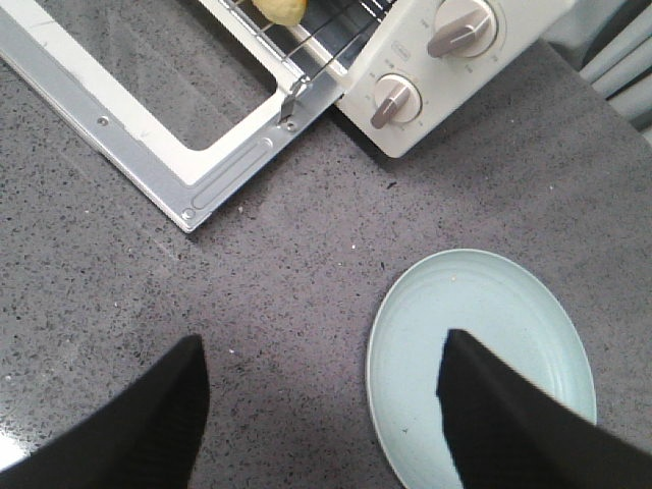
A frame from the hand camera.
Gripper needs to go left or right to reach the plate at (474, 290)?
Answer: Right
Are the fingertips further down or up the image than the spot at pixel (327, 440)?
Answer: Up
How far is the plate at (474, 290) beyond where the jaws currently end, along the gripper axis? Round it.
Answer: 27 centimeters
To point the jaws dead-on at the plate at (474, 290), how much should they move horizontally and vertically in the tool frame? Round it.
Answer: Right: 12 centimeters and down: 12 centimeters
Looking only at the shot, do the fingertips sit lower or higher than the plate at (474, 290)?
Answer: Lower
